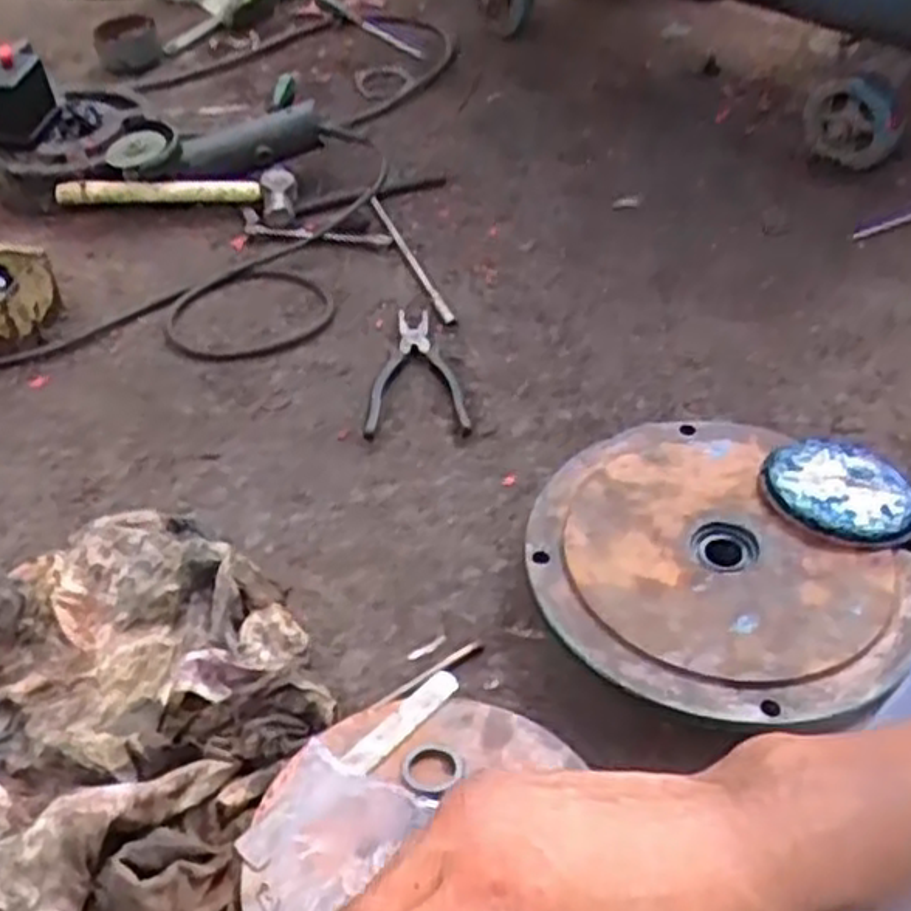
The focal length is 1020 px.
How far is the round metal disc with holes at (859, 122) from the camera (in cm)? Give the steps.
Opposite edges: (802, 120), (903, 120)
True size across the line of sight ≈ 11.1 cm
Size in the image = 903 − 802 = 101 px
Distance from the camera = focal length × true size / size in the image = 1020 × 11.1 / 101 = 112.1 cm
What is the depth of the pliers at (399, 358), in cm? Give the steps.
Opposite edges: (399, 310), (467, 435)
True size across the line of sight ≈ 14.6 cm
Size in the image = √((467 − 399)² + (435 − 310)²) = 142 px
Distance from the camera = focal length × true size / size in the image = 1020 × 14.6 / 142 = 104.9 cm
